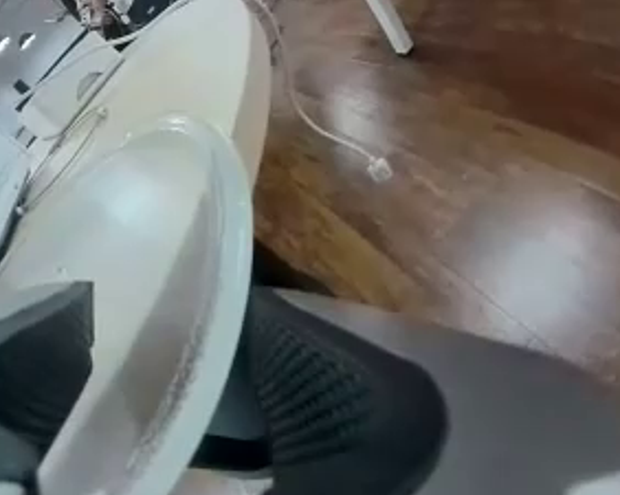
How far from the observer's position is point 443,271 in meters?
0.799

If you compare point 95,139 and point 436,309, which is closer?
point 95,139

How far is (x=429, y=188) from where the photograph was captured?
90.0 cm

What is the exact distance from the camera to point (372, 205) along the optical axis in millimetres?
967

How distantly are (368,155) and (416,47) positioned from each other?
486mm

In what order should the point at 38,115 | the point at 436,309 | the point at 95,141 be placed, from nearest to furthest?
the point at 95,141
the point at 38,115
the point at 436,309

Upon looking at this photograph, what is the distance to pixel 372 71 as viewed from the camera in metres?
1.197

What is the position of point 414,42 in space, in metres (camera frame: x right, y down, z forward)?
(0.440, -0.703, 1.137)

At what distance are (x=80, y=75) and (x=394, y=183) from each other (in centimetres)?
82.8

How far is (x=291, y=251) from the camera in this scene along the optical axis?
1.028 m

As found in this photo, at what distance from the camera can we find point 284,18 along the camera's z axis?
183.1 cm

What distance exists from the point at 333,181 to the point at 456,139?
1.225ft

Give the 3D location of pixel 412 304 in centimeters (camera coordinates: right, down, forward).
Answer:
(22.3, 12.8, 80.3)

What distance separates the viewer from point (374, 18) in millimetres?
1324

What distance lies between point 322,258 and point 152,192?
33.10 inches

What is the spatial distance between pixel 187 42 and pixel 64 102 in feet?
1.065

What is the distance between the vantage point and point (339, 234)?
979 mm

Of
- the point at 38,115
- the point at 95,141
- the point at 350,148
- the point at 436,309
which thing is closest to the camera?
the point at 95,141

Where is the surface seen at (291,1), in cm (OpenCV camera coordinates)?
(-0.4, -163.4, 191.0)

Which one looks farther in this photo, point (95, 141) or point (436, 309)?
point (436, 309)

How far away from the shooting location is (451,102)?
0.962 meters

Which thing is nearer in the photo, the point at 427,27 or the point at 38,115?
the point at 38,115

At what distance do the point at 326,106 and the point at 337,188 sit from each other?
400 mm
